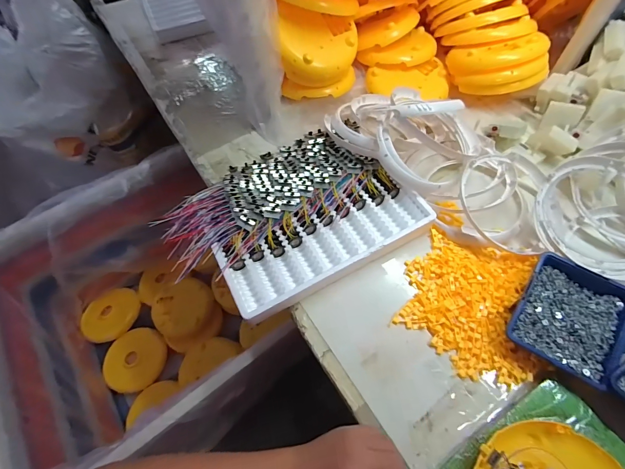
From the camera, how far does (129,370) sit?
96.3cm

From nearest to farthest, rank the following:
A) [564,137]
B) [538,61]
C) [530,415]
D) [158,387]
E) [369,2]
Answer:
[530,415]
[564,137]
[538,61]
[369,2]
[158,387]

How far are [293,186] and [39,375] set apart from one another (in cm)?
75.4

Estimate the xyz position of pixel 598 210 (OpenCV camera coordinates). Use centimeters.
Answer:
(46.9, -4.0, 52.0)

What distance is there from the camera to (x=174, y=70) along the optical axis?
0.82 metres

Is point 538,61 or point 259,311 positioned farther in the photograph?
point 538,61

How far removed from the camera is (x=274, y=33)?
56.3 cm

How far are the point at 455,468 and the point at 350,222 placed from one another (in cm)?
35.8

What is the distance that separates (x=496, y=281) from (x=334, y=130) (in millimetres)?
380

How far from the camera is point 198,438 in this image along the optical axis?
0.70 meters

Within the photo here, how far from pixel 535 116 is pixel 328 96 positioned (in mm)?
438

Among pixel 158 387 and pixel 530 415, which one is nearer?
pixel 530 415

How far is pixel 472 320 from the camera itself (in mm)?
453

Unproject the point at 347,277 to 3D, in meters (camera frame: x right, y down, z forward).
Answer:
(0.055, 0.067, 0.496)

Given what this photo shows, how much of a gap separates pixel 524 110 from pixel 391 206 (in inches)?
15.84

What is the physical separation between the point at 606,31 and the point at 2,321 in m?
1.38

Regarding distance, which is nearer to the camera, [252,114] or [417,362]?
[417,362]

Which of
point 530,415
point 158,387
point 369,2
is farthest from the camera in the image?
point 158,387

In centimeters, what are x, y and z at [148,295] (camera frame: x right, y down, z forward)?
(-58.0, 21.6, 111.7)

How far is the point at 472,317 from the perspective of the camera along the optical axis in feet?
1.49

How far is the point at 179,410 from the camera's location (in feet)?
1.88

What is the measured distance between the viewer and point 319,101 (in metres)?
0.69

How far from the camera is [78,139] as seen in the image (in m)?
1.05
